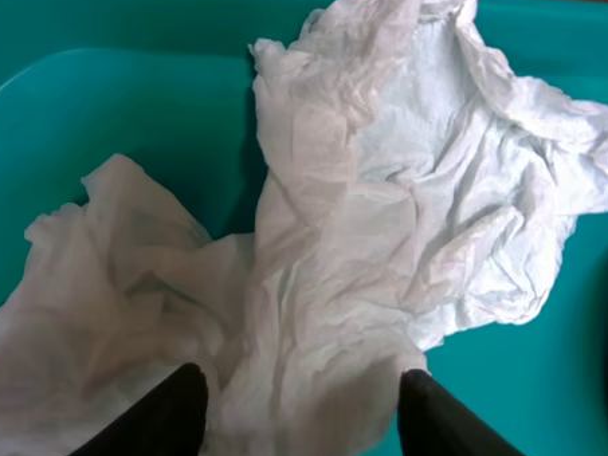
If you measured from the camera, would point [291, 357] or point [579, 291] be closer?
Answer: That's point [291, 357].
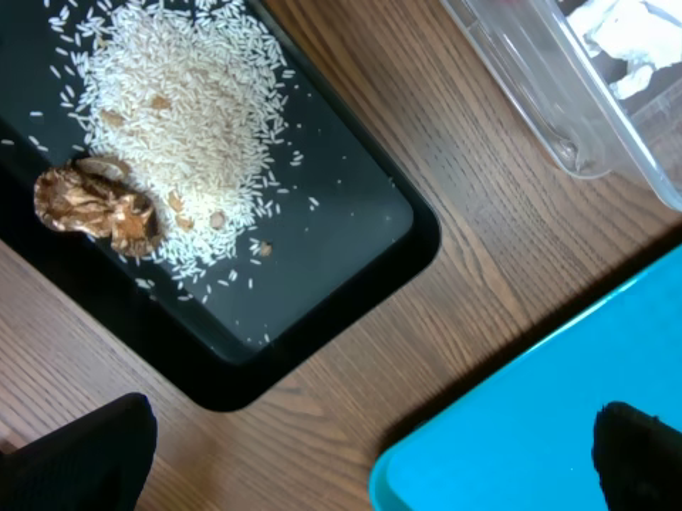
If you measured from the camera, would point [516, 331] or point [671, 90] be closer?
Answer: That's point [671, 90].
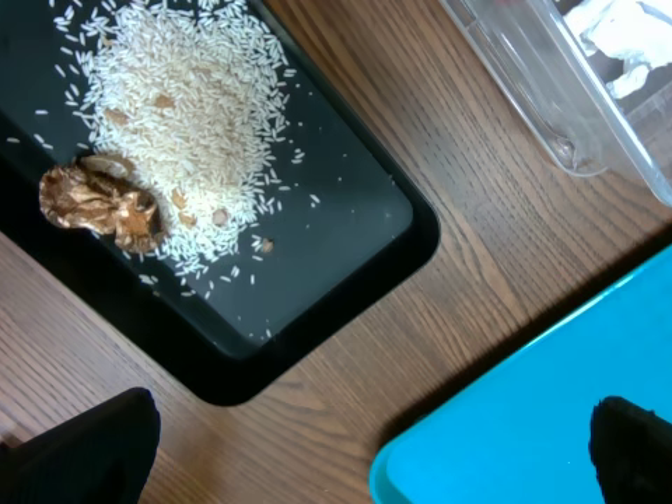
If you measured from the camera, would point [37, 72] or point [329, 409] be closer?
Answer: That's point [37, 72].
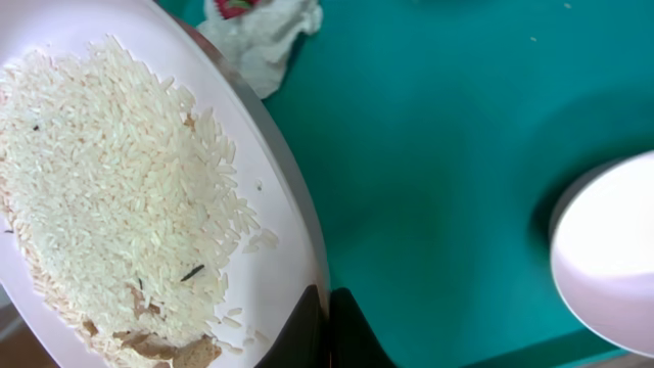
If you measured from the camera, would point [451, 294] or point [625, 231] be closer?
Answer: That's point [625, 231].
